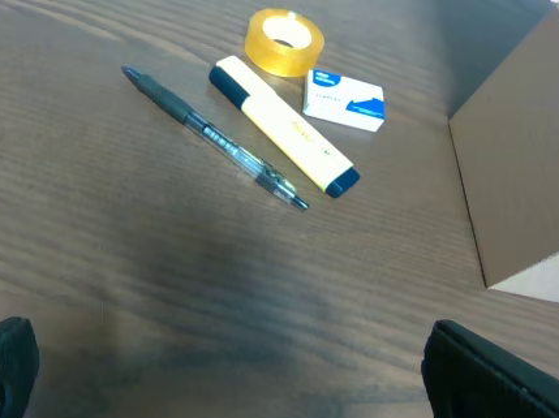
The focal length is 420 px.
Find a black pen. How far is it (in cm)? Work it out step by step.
Location: (173, 106)
Edges: (125, 66), (307, 207)
Apparent size = √((307 - 125)² + (207 - 66)²) = 230 px
Real size ≈ 14.4 cm
Distance from the camera = focal length · real size / apparent size = 420 · 14.4 / 230 = 26.3 cm
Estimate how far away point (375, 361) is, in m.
0.204
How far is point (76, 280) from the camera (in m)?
0.196
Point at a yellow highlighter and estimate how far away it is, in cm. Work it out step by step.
Location: (304, 145)
Edges: (218, 61), (348, 187)
Apparent size = √((348 - 218)² + (187 - 61)²) = 181 px
Real size ≈ 11.5 cm
Distance from the camera = focal length · real size / apparent size = 420 · 11.5 / 181 = 26.7 cm
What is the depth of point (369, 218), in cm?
25.0
